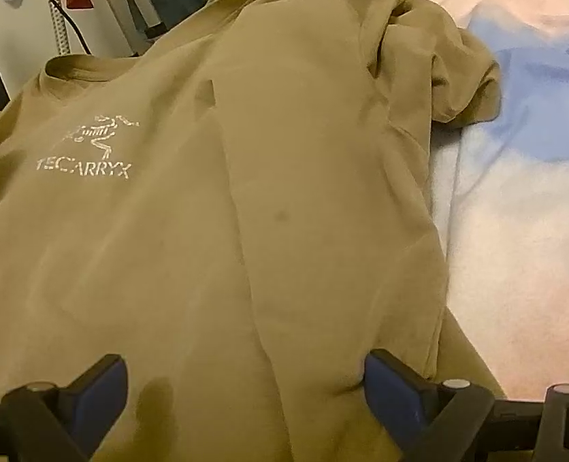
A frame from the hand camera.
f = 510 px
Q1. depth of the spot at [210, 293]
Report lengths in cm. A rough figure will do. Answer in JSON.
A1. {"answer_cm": 17}

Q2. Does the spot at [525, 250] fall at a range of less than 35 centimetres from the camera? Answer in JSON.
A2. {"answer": true}

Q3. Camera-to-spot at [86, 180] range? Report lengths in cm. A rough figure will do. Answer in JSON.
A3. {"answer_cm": 26}

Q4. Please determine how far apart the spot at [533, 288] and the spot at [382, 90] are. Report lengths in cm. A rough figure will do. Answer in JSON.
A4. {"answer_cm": 13}

